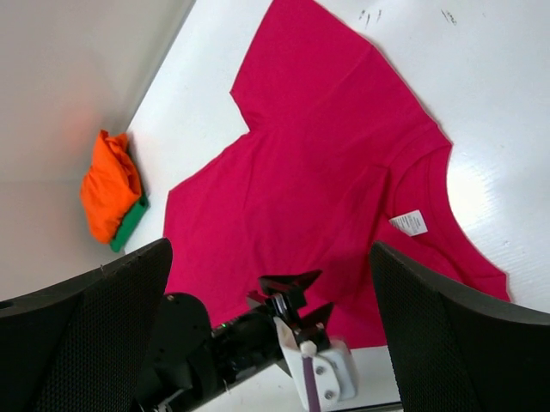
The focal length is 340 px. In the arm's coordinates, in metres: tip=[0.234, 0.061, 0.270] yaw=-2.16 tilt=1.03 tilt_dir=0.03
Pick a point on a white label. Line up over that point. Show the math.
White label: pixel (411, 223)
Where the gripper would land: (460, 204)
Error right in the image ≈ -0.046 m
Error up in the image ≈ -0.023 m
Image right, in the arm's axes = (cos(yaw), sin(yaw)) = (cos(-2.16), sin(-2.16)) = (-0.556, -0.831)
Image up, in the arm's axes = (-sin(yaw), cos(yaw)) = (0.831, -0.556)
Move = error right × image right + error up × image up = -0.046 × (-0.556, -0.831) + (-0.023) × (0.831, -0.556) = (0.006, 0.051) m
New position = tip + move = (0.234, 0.061) + (0.006, 0.051) = (0.240, 0.112) m
Distance to move = √(0.006² + 0.051²) = 0.051 m
Lined up before moving (within 0.02 m)? 0.051 ≥ 0.02, so no
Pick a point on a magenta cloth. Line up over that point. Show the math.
Magenta cloth: pixel (342, 154)
Where the gripper would land: (460, 204)
Error right in the image ≈ -0.134 m
Error up in the image ≈ 0.053 m
Image right, in the arm's axes = (cos(yaw), sin(yaw)) = (cos(-2.16), sin(-2.16)) = (-0.556, -0.831)
Image up, in the arm's axes = (-sin(yaw), cos(yaw)) = (0.831, -0.556)
Move = error right × image right + error up × image up = -0.134 × (-0.556, -0.831) + 0.053 × (0.831, -0.556) = (0.119, 0.082) m
New position = tip + move = (0.234, 0.061) + (0.119, 0.082) = (0.353, 0.143) m
Distance to move = √(0.119² + 0.082²) = 0.145 m
Lined up before moving (within 0.02 m)? 0.145 ≥ 0.02, so no
